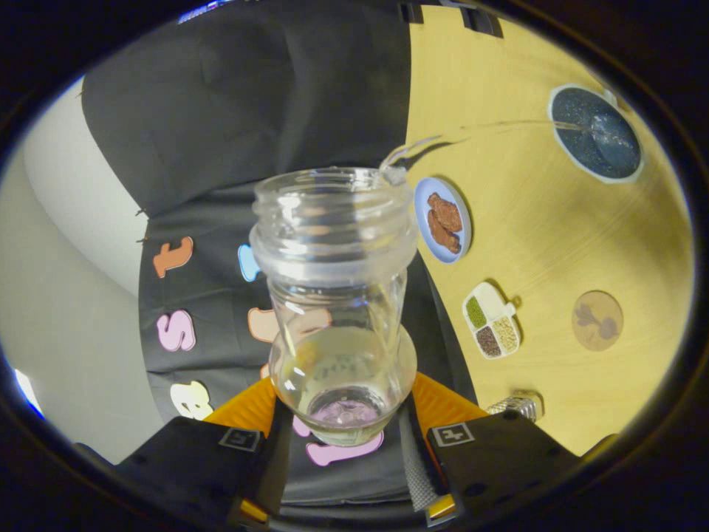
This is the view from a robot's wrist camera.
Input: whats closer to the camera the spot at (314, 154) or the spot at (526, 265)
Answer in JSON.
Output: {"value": "spot at (526, 265)"}
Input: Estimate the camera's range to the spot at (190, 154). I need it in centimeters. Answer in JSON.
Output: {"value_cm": 63.6}
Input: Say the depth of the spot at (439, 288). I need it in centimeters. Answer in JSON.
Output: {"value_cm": 61.8}
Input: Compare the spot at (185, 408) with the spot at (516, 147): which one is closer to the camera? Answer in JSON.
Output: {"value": "spot at (516, 147)"}
